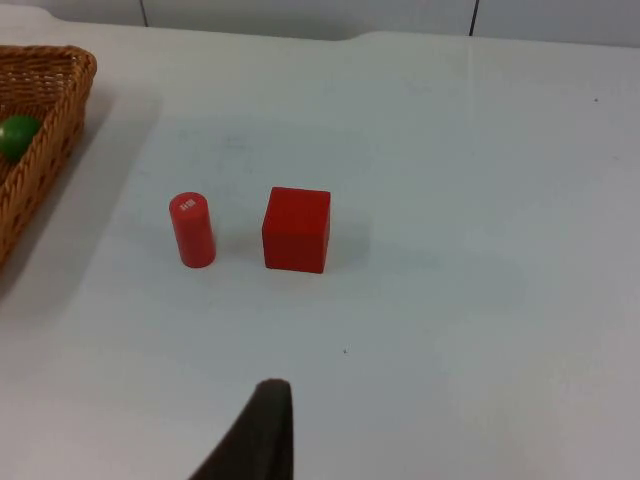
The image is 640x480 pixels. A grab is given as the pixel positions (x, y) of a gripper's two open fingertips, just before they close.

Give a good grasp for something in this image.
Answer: [[161, 239], [225, 225]]

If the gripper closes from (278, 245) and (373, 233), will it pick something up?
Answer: No

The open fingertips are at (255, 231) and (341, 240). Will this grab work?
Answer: Yes

